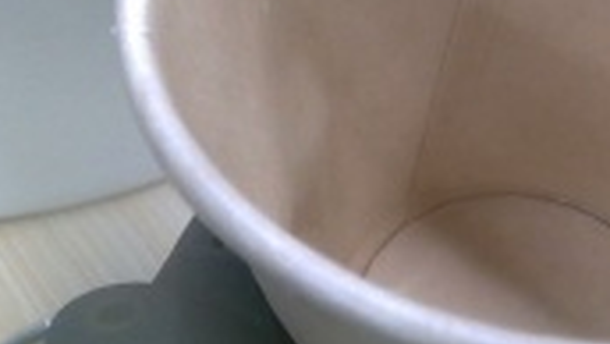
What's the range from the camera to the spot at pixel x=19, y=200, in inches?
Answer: 13.9
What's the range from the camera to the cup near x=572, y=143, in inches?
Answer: 5.5
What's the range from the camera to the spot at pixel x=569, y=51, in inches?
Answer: 4.7
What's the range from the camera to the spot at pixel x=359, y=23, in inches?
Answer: 4.2
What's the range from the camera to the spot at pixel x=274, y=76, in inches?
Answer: 3.6
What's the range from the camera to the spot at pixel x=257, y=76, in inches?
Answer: 3.5
